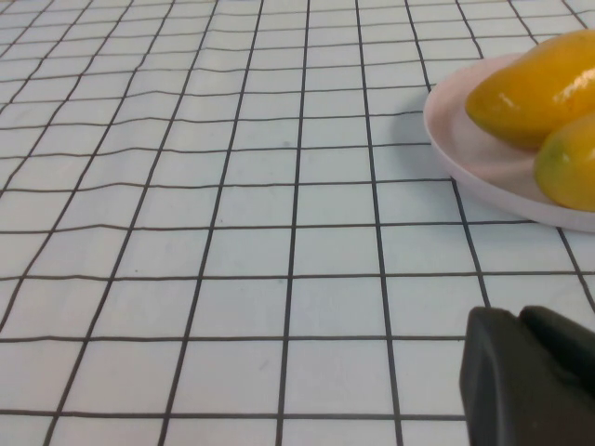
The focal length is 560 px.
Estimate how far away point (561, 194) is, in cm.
28.0
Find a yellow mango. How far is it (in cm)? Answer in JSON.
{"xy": [564, 162], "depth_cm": 26.9}
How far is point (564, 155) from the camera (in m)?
0.269
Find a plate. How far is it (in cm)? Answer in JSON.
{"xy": [488, 166], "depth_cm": 34.7}
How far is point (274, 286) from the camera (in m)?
0.292
